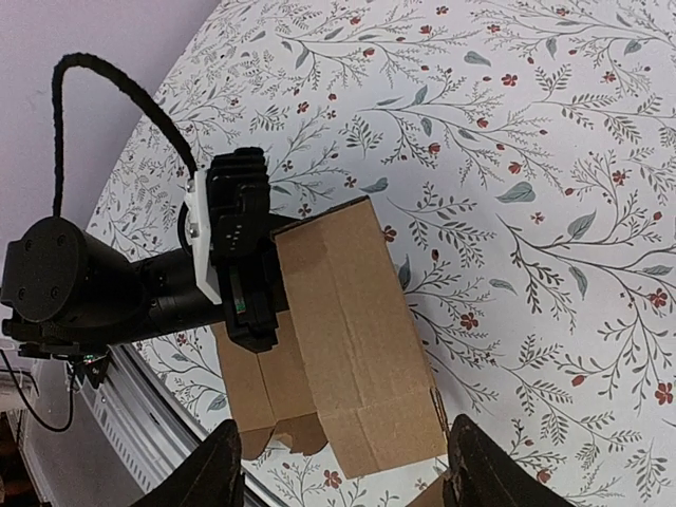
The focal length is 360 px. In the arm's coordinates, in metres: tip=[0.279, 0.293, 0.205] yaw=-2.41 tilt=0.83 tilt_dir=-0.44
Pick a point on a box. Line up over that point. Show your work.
Box: at (349, 338)
Spot straight below the gripper: (404, 406)
Error right in the picture ≈ -0.026 m
Error up in the picture ≈ 0.034 m
Picture right, in the arm's axes = (cos(yaw), sin(yaw)) = (cos(-2.41), sin(-2.41)) = (-0.744, -0.668)
Picture up, in the arm's axes = (-sin(yaw), cos(yaw)) = (0.668, -0.744)
Move = error right · picture right + error up · picture up = -0.026 · (-0.744, -0.668) + 0.034 · (0.668, -0.744) = (0.042, -0.008) m
Goal = tip + move = (0.279, 0.293) + (0.042, -0.008) = (0.321, 0.285) m
Distance to move = √(0.042² + (-0.008)²) = 0.043 m
Lined up already (within 0.02 m)? 0.043 ≥ 0.02, so no
